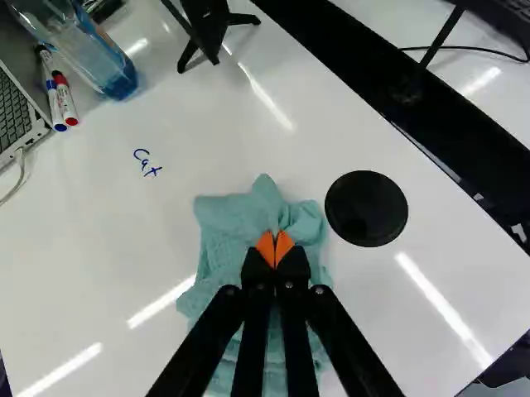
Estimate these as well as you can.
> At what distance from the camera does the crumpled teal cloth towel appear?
201 millimeters.
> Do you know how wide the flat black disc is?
90 millimeters.
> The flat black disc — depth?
221 millimeters.
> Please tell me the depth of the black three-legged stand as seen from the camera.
218 millimeters.
